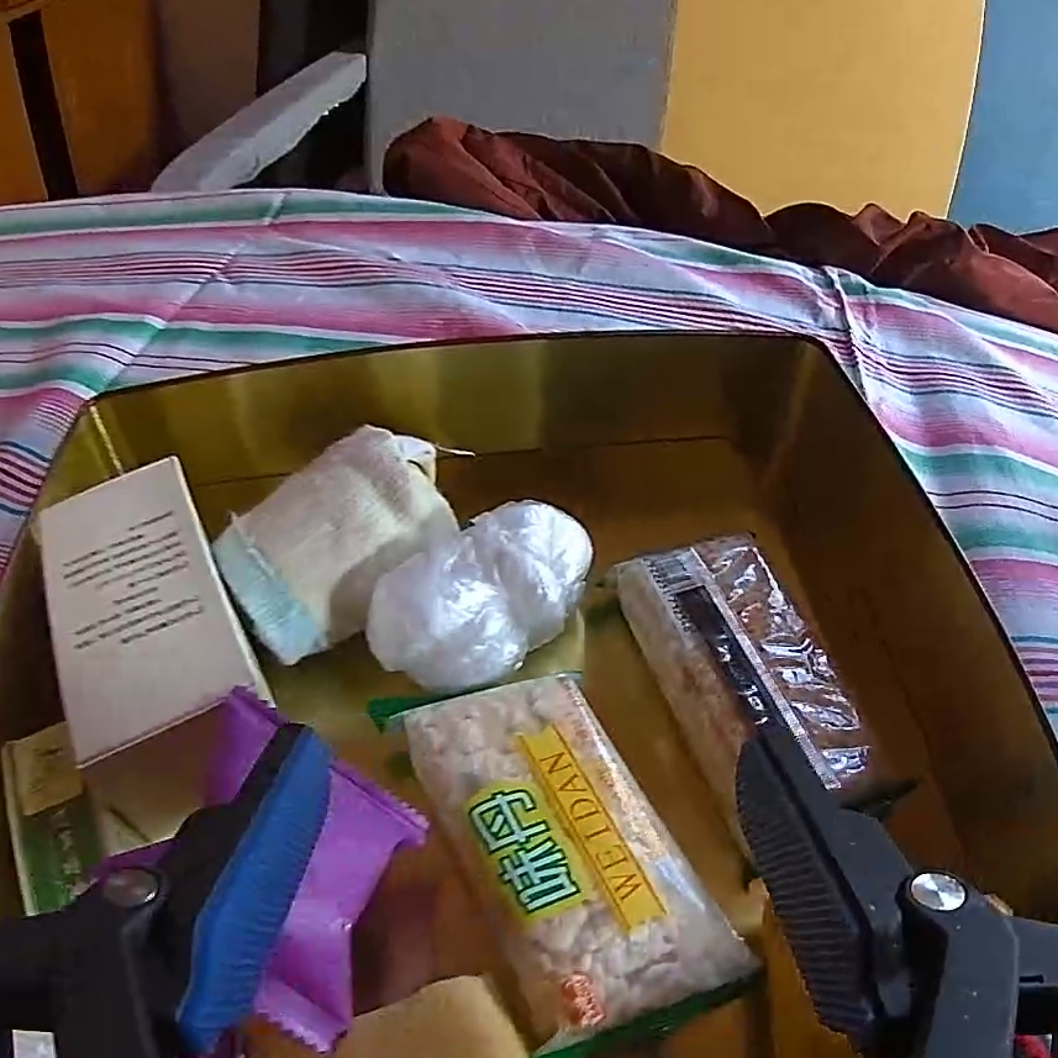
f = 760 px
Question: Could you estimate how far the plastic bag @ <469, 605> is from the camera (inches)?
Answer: 8.0 in

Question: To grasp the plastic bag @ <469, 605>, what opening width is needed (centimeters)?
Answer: 4.0 cm

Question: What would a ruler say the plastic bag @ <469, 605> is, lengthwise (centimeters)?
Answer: 6.9 cm

